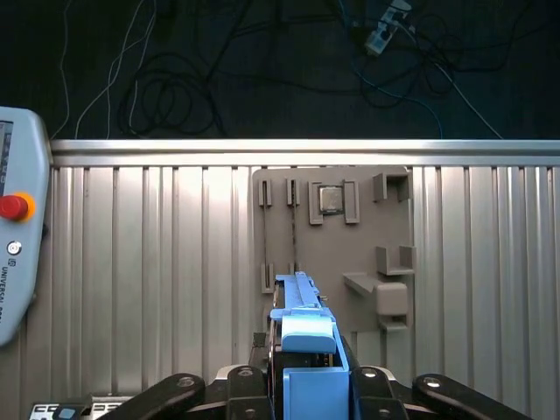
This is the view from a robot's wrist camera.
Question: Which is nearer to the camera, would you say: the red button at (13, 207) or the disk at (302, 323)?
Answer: disk

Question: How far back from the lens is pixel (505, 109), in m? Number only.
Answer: 1.30

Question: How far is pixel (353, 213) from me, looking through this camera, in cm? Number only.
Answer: 45

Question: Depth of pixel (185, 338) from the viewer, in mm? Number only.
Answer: 456

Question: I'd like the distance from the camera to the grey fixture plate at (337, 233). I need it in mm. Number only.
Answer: 457

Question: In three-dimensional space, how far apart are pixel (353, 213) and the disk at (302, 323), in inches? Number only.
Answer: 14

